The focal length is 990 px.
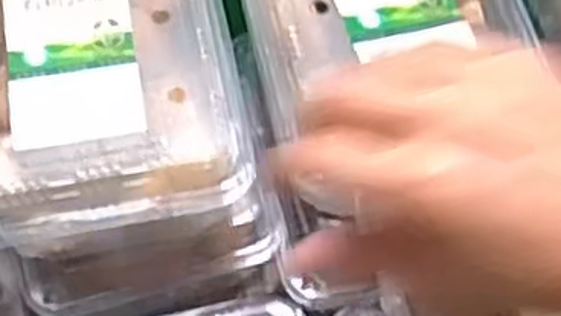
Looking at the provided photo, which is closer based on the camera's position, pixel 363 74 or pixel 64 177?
pixel 363 74

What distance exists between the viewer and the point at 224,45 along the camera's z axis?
1.519 feet

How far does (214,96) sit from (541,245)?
0.571ft

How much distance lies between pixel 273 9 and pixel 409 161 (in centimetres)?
18.2

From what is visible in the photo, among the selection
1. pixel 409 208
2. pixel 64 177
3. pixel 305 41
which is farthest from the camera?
pixel 305 41

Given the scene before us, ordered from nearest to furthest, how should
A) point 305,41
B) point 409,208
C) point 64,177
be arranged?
point 409,208, point 64,177, point 305,41

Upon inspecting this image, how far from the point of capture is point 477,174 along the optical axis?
1.000ft

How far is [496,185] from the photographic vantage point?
30.4 cm

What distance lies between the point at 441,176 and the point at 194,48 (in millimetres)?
170

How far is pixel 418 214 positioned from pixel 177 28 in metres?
0.178

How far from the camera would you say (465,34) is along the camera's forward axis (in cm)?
46.2

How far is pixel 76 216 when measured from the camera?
0.416 m

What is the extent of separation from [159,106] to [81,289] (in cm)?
11.0

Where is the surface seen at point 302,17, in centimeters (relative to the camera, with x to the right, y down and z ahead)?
(1.0, -6.5, 46.5)

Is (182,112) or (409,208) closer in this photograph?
(409,208)

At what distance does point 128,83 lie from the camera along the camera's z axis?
426 millimetres

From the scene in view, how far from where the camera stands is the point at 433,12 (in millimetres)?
469

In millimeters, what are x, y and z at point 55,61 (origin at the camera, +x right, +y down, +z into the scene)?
(-99, -42, 433)

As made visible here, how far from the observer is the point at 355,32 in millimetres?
458

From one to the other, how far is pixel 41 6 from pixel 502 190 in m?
0.241

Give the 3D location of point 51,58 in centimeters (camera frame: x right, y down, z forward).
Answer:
(-10.1, -4.3, 43.4)

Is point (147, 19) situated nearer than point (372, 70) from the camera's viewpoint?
No

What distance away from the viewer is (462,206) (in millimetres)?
307
